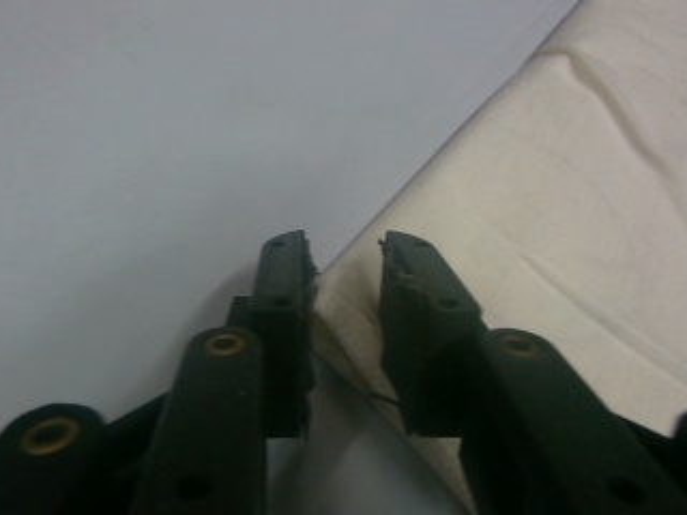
[INFO] point (239, 352) depth value: 2.6 inches
[INFO] viewer distance to point (284, 54): 5.7 inches
[INFO] real distance point (374, 226) to point (664, 155): 3.6 inches
[INFO] point (447, 490) → point (239, 352) length: 1.9 inches
[INFO] point (447, 490) camera range: 3.4 inches
[INFO] farther from camera (point (271, 447) vs point (664, 155)): Point (664, 155)
[INFO] depth reading for point (544, 455): 2.0 inches
[INFO] dist point (544, 455) to point (271, 447): 2.3 inches
